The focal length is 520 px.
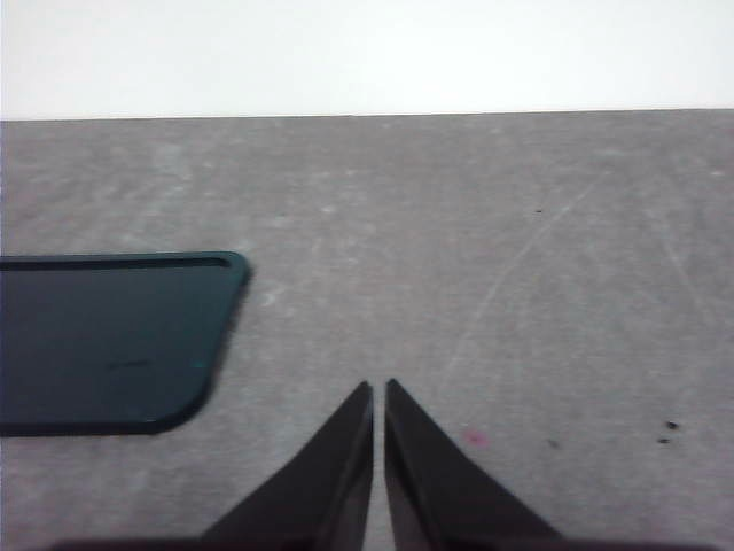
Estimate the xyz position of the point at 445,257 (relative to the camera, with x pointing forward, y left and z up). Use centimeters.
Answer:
(39.4, -5.3, 1.2)

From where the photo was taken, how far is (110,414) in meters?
0.26

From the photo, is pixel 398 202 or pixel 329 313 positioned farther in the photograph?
pixel 398 202

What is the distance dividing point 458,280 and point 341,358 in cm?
11.2

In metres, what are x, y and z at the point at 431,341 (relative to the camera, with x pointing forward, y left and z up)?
(0.314, -0.034, -0.041)

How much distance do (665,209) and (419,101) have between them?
0.35 metres

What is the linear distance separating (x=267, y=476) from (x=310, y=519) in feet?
0.59

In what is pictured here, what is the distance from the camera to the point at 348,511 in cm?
8.7

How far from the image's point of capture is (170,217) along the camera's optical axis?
1.495 ft

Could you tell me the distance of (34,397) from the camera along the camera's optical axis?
0.27m

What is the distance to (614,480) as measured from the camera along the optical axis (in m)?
0.23

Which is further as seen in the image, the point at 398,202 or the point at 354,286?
the point at 398,202

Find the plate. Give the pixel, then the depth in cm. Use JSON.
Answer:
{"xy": [104, 338], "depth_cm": 31.5}

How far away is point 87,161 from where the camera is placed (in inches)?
22.33

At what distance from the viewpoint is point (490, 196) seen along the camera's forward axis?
0.48 meters

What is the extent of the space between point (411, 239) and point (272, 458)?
22.1cm

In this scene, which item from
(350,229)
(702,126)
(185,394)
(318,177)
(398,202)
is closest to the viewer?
(185,394)

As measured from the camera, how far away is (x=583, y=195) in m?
0.48
